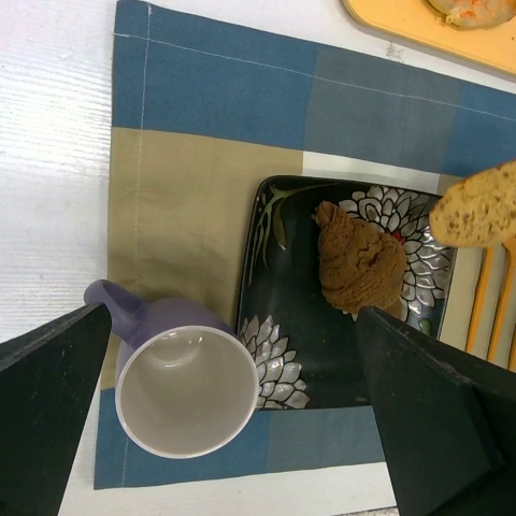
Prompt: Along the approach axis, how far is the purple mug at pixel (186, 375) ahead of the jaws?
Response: 56 mm from the fingertips.

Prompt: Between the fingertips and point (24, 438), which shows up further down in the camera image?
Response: In the camera image, point (24, 438) appears further down.

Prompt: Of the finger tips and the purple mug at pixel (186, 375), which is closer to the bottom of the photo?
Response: The purple mug at pixel (186, 375) is nearer the bottom of the photo than the finger tips.

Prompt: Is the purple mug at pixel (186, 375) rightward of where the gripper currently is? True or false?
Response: false

